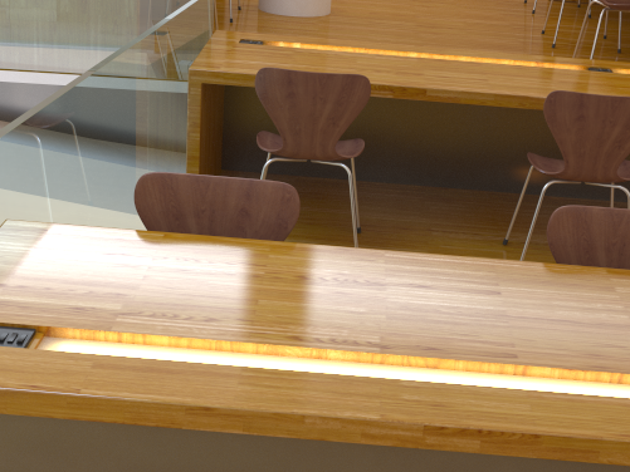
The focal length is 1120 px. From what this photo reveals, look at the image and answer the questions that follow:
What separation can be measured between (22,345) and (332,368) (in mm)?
552

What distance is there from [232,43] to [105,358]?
2759 millimetres

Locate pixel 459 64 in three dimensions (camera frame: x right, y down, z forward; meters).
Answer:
(0.57, -0.68, 4.43)

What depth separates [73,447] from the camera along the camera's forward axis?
1858 mm

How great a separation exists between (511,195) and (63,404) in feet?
11.0

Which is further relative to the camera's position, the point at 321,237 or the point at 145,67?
the point at 321,237

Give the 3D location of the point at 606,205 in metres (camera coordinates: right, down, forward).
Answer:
(1.27, -0.13, 4.84)

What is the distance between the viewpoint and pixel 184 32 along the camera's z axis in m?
4.24

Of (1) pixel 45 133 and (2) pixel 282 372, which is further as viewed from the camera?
(1) pixel 45 133

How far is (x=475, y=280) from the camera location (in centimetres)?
237

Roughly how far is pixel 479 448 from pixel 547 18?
198 inches

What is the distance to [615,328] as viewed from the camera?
2.19 meters

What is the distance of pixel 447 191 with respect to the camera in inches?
192

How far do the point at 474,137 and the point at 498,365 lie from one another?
2904 mm

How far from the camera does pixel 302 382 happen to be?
1.90 metres

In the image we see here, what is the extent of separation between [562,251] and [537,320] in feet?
1.51

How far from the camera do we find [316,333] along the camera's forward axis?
2080mm

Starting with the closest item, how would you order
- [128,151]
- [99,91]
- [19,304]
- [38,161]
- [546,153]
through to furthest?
[19,304], [38,161], [99,91], [128,151], [546,153]

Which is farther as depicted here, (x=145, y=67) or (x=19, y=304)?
(x=145, y=67)

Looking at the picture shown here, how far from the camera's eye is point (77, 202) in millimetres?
3146

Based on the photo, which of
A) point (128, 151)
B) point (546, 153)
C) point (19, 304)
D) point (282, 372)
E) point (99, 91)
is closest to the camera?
point (282, 372)

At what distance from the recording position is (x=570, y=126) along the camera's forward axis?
3.76 meters

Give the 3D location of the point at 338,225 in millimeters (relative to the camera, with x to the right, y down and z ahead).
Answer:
(94, -41, 4374)
